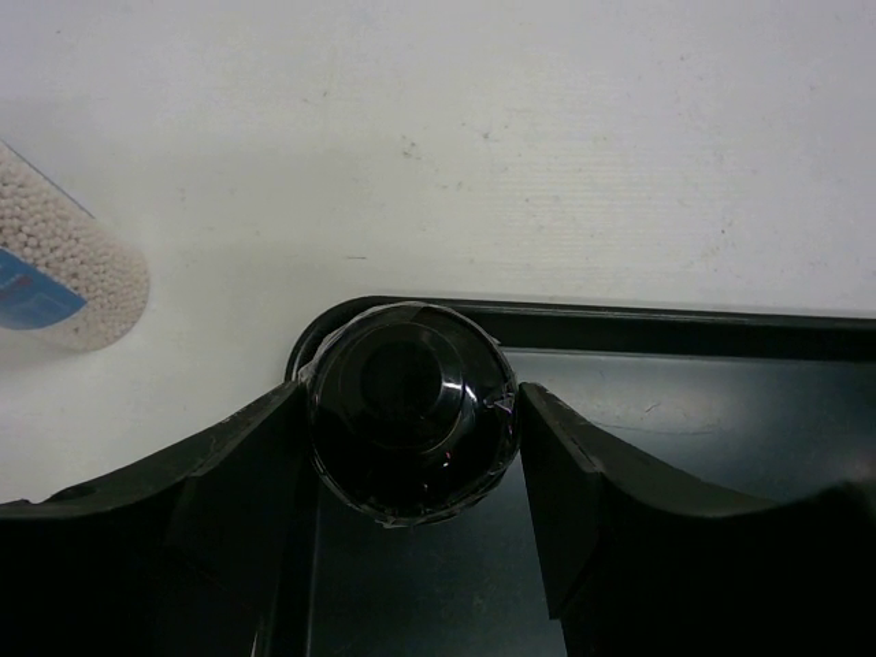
sideways alignment to the white-lidded jar at pixel (x=74, y=284) = Left 13.5 cm
the white-lidded jar at pixel (x=74, y=284) z distance from camera = 20.9 cm
